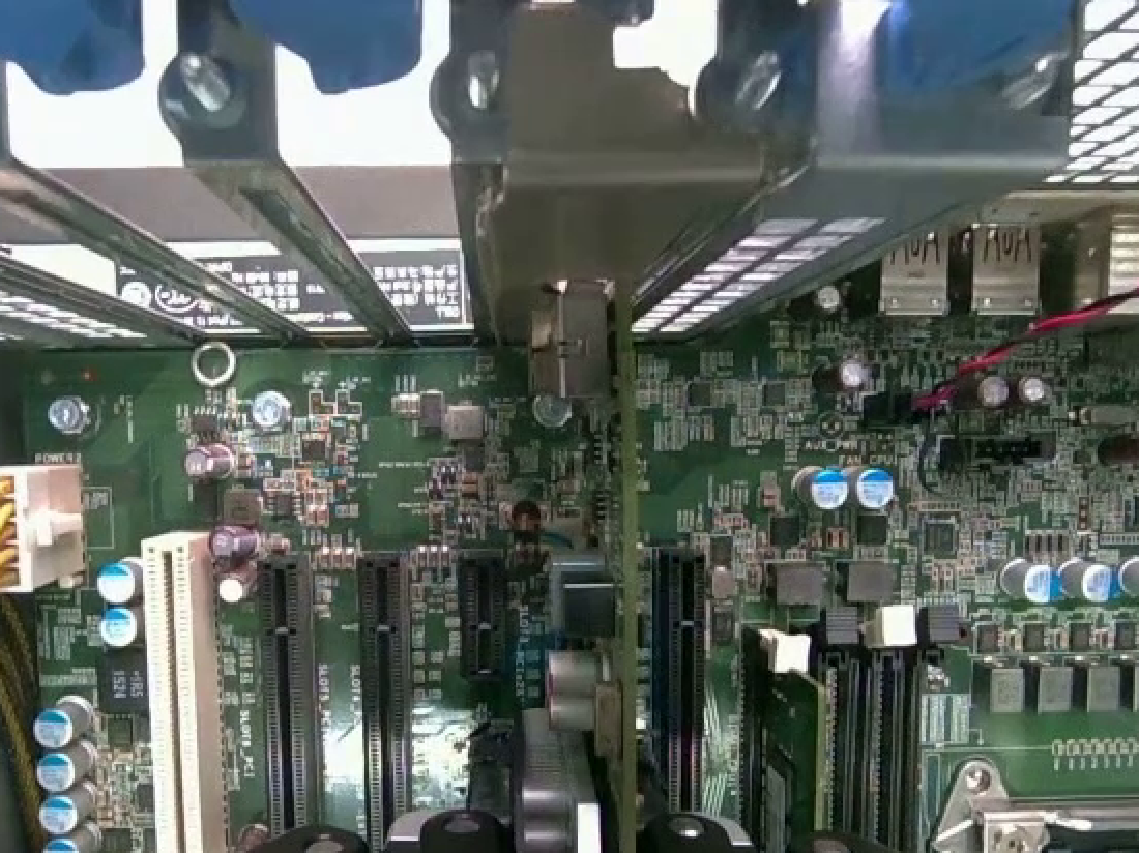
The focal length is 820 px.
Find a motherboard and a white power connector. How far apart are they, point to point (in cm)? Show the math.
Motherboard: at (906, 630), depth ~ 15.7 cm
White power connector: at (48, 491), depth ~ 15.6 cm
Difference in the image plane ~ 16.8 cm
Depth difference = 15.7 - 15.6 = 0.1 cm
Straight-line distance = sqrt(difference in the image plane**2 + depth difference**2) = sqrt(16.8**2 + 0.1**2) = 16.8 cm
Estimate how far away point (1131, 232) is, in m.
0.142
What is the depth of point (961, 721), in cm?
17.7
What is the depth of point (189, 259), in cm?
9.9
